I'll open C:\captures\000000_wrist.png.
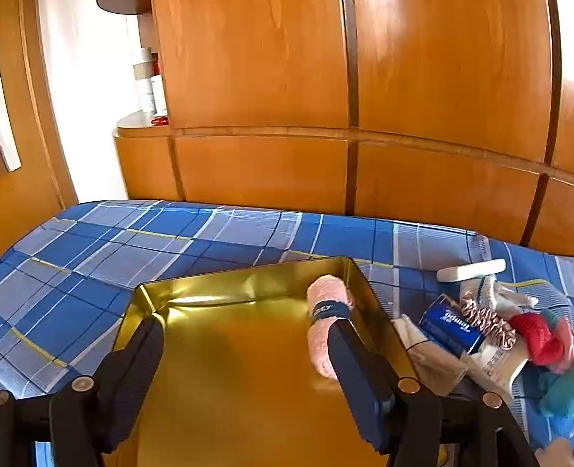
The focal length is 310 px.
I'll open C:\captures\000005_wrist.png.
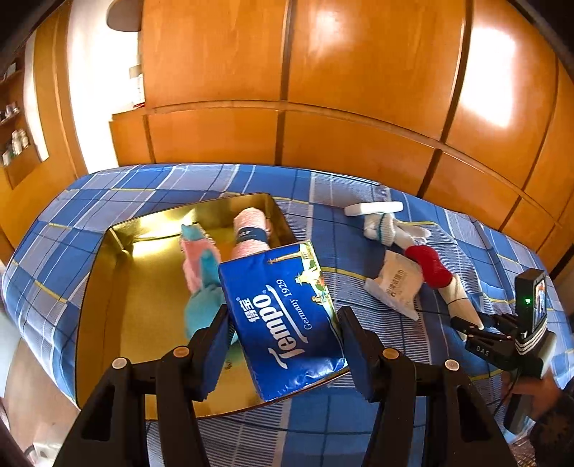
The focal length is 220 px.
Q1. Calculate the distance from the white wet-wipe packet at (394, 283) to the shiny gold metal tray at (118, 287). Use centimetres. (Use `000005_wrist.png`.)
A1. 38.4

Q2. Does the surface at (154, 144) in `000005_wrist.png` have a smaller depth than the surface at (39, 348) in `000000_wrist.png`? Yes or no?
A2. no

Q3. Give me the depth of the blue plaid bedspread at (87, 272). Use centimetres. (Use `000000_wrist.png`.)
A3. 44.2

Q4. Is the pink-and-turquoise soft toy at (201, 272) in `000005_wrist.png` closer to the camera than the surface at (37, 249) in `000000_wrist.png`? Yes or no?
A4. yes

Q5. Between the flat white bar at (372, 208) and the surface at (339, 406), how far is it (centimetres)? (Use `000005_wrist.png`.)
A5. 28.9

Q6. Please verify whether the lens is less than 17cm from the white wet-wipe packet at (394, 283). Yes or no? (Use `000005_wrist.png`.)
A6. no

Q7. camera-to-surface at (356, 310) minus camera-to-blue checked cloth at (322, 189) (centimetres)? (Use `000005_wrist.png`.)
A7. -18.4

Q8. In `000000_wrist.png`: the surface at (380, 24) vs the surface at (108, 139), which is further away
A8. surface at (108, 139)

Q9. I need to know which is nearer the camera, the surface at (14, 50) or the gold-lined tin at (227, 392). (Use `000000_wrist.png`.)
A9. gold-lined tin at (227, 392)

